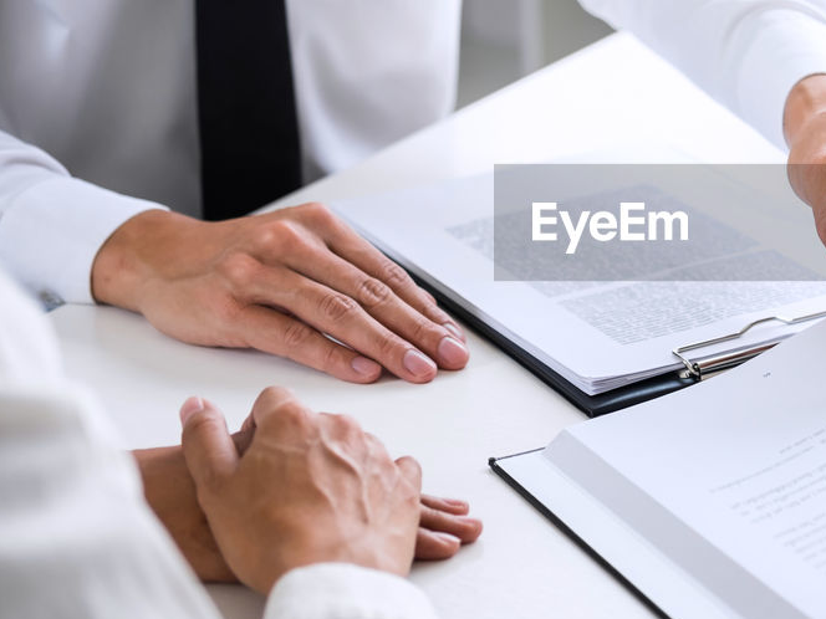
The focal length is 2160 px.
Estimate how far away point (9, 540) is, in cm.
60.3
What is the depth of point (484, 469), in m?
0.896
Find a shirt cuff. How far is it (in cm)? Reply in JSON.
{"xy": [341, 608], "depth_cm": 74.5}
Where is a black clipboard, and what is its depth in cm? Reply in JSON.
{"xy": [642, 389], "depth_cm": 93.5}
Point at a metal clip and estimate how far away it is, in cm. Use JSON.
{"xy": [742, 351], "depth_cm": 95.0}
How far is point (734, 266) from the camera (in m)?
1.032
